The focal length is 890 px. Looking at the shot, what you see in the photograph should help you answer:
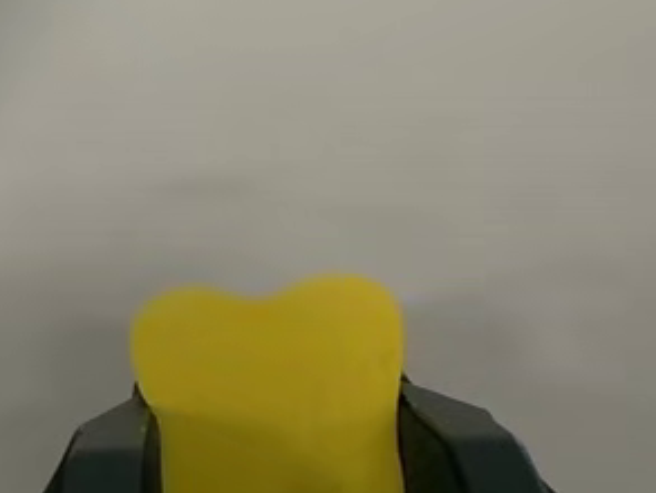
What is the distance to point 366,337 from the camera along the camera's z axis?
0.10 metres

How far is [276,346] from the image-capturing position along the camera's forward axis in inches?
3.73

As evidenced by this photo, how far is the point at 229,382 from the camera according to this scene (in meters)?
0.09

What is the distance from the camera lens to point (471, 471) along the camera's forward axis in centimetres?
7.6

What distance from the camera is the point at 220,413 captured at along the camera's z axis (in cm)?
9.0

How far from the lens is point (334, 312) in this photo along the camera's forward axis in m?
0.10

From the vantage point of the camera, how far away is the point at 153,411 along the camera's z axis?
0.09 metres

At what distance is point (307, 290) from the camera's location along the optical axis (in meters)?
0.10

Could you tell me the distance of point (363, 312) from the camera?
0.10 m
